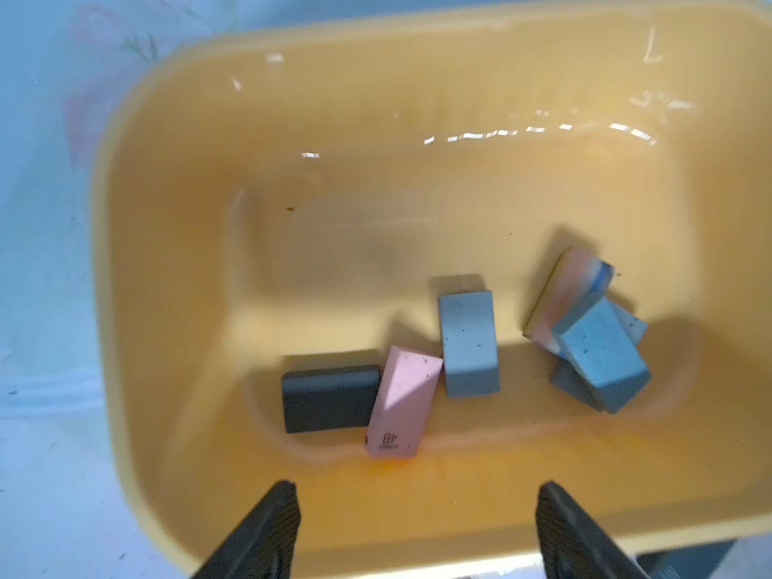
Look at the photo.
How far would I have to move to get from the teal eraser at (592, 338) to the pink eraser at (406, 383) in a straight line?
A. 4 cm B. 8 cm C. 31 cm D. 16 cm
B.
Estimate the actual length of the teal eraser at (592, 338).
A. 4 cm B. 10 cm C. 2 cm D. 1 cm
A.
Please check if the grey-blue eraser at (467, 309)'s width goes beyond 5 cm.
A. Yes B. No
B.
